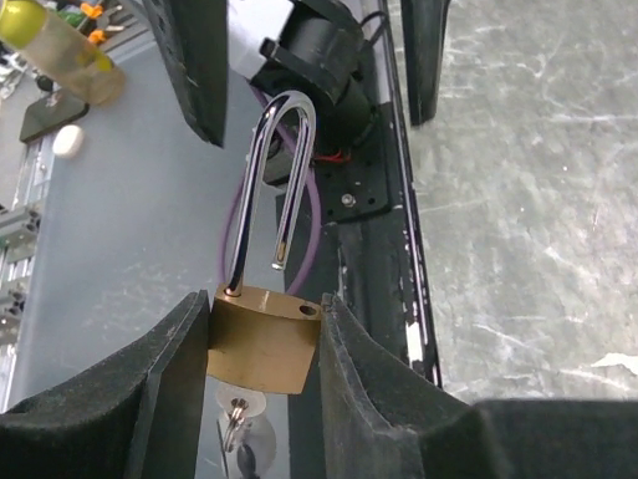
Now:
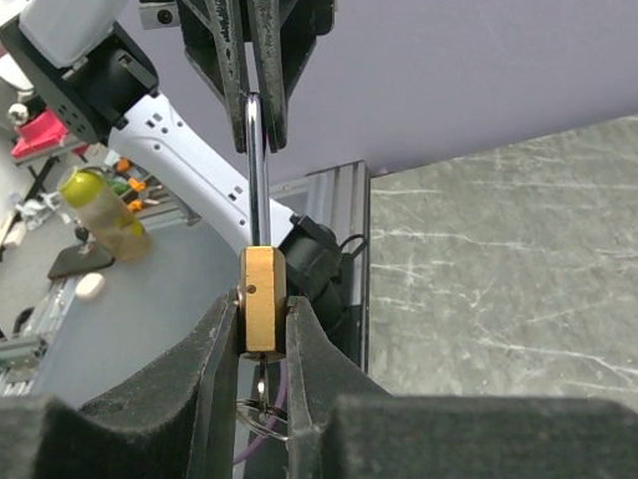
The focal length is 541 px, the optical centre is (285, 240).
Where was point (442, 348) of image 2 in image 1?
[503, 137]
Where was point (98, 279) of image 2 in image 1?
[76, 132]
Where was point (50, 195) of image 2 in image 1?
[14, 56]
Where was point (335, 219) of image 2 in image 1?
[341, 1]
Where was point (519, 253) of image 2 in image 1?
out of view
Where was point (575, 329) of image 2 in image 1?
out of view
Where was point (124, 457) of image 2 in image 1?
on the gripper
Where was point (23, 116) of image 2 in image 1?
out of view
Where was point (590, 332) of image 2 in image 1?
out of view
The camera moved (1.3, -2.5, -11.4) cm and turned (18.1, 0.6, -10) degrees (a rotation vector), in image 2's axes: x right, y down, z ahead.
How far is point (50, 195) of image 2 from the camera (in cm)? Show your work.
In image 1: (14, 56)
Lens distortion: small
Without the rotation = (14, 56) rotated by (-18.1, -0.6, 10) degrees = (44, 191)
Parallax in x = 44 - 50 = -6 px, too small to triangulate
Depth by eye ≈ 301.7 cm
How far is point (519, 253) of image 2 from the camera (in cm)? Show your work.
In image 1: out of view, so can't triangulate
Depth by eye ≈ 60.9 cm
